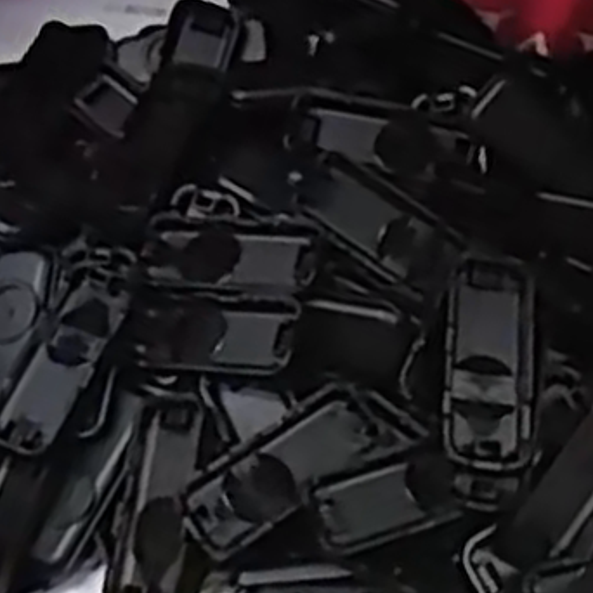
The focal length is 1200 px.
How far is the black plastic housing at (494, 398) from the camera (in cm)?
25.6
